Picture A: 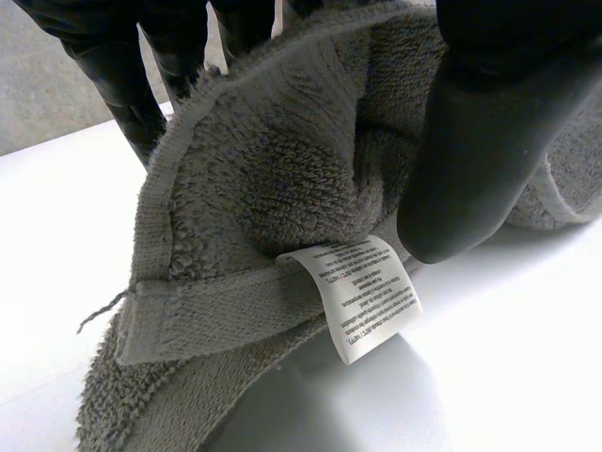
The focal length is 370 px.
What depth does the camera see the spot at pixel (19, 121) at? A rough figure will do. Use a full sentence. The spot at pixel (19, 121) is at a depth of 56 centimeters.
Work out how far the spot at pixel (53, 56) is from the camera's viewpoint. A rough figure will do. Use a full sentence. Relative to the camera, the spot at pixel (53, 56) sits at a depth of 54 centimeters.
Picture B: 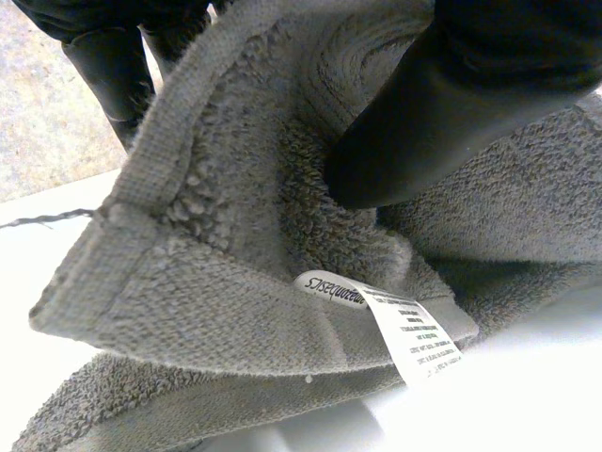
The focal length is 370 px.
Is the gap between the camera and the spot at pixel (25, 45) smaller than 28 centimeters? No
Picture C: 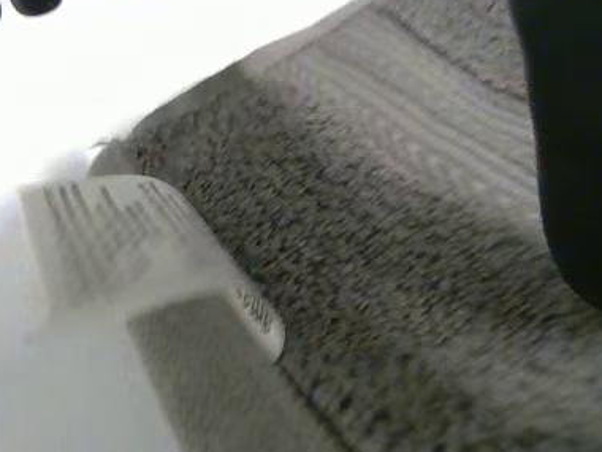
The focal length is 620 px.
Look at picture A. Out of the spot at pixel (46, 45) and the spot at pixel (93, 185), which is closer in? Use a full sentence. Between the spot at pixel (46, 45) and the spot at pixel (93, 185), the one more in the foreground is the spot at pixel (93, 185).
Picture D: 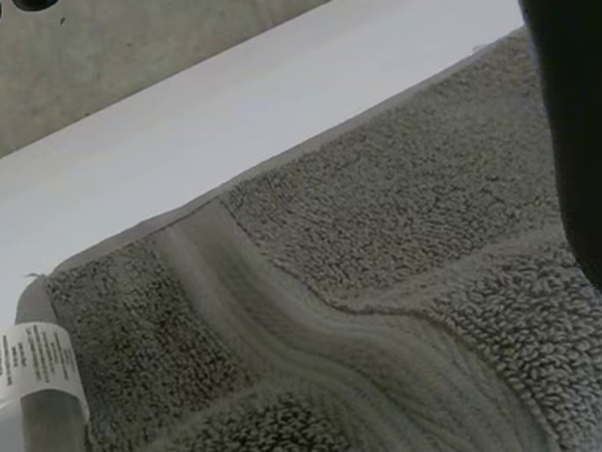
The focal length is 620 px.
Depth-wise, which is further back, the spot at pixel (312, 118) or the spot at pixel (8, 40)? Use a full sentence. Of the spot at pixel (312, 118) and the spot at pixel (8, 40), the more remote from the camera is the spot at pixel (8, 40).
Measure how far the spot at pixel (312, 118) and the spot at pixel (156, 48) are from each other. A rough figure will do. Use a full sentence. The distance separating the spot at pixel (312, 118) and the spot at pixel (156, 48) is roughly 26 centimeters.
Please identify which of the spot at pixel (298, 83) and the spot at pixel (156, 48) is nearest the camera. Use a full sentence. Between the spot at pixel (298, 83) and the spot at pixel (156, 48), the one that comes first in depth is the spot at pixel (298, 83).
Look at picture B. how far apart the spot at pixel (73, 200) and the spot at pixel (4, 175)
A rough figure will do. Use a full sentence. The actual distance between the spot at pixel (73, 200) and the spot at pixel (4, 175) is close to 13 centimeters.
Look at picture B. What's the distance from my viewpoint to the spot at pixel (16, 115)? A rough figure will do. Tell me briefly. The spot at pixel (16, 115) sits 55 centimeters from the camera.
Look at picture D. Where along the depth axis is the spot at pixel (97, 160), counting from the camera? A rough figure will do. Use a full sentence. As far as I can tell, the spot at pixel (97, 160) is 52 centimeters from the camera.
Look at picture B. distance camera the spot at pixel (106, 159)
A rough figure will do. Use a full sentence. The spot at pixel (106, 159) is at a depth of 63 centimeters.
